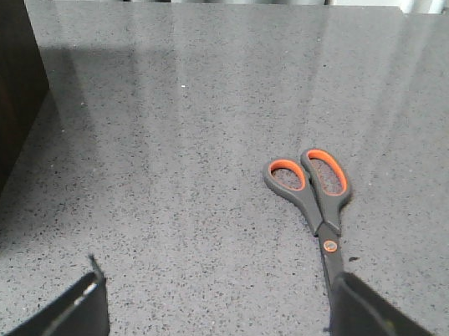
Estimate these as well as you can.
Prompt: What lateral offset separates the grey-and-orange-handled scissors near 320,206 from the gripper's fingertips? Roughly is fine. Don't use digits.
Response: eighty-seven millimetres right

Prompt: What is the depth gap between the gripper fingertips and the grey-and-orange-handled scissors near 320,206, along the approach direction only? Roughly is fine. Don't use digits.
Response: two hundred thirty millimetres

